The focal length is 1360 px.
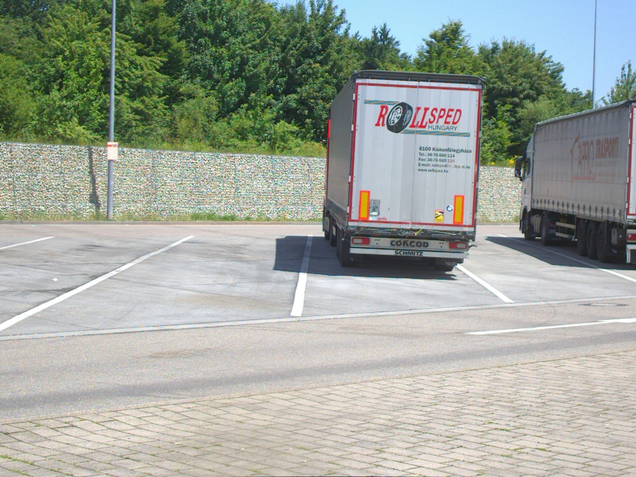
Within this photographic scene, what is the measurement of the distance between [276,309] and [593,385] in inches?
375

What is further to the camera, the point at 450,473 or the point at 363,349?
the point at 363,349

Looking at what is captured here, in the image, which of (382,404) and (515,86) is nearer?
(382,404)

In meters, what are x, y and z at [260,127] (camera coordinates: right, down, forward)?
(-2.42, -4.59, 56.99)

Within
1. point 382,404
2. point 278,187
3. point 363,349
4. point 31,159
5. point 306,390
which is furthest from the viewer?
point 278,187

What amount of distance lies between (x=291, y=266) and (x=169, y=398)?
18226mm

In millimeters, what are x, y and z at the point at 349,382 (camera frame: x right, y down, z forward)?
(270, 1211, 11546)

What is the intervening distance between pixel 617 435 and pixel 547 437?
1.91 ft

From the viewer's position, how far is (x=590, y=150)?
37805mm

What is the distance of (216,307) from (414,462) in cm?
1223

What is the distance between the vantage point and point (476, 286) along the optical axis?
84.2ft

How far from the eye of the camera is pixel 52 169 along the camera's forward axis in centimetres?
4705

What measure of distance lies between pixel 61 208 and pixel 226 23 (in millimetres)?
13952

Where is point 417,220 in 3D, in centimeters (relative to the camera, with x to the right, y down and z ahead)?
(194, -35, 2663)

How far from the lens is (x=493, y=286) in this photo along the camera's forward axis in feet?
83.1

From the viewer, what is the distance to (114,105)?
170 feet

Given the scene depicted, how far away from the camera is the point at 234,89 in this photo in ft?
185

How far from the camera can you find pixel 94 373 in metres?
12.1

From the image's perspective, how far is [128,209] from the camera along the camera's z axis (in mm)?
48923

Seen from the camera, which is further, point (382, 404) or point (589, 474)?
point (382, 404)

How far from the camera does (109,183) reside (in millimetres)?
48616

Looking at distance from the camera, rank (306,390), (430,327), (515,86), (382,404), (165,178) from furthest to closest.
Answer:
(515,86), (165,178), (430,327), (306,390), (382,404)

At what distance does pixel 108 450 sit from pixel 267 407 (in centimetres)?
176
